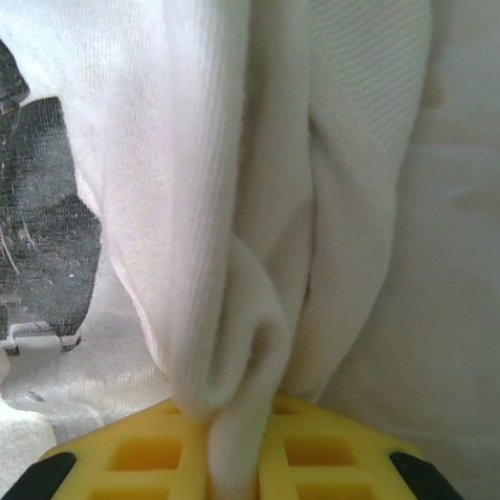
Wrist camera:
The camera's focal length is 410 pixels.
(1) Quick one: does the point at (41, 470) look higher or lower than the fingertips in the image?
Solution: lower
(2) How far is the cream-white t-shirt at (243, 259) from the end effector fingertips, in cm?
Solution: 4.3 cm
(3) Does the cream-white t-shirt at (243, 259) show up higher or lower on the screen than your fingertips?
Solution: higher
